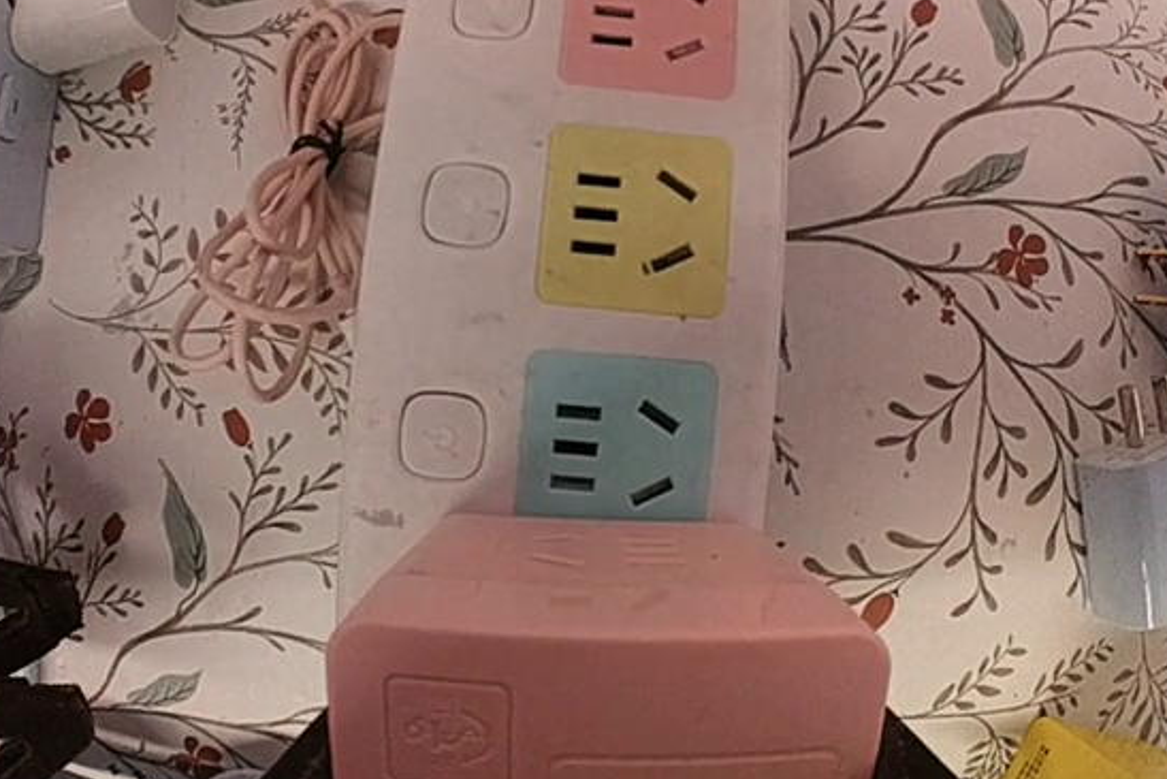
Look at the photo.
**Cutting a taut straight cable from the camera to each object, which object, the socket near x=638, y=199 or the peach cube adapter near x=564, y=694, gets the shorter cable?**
the peach cube adapter

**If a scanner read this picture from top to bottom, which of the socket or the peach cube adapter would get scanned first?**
the socket

